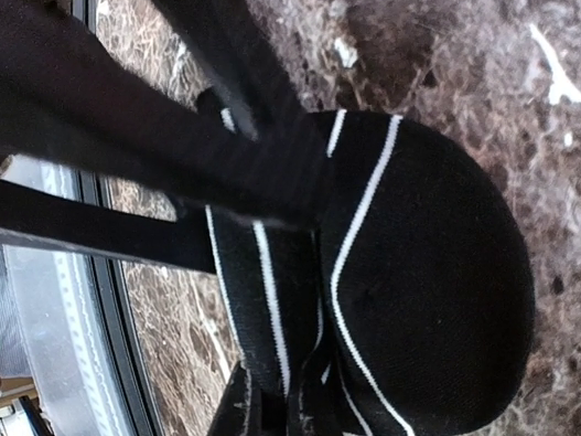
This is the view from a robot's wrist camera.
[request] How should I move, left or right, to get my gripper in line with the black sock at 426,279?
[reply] right
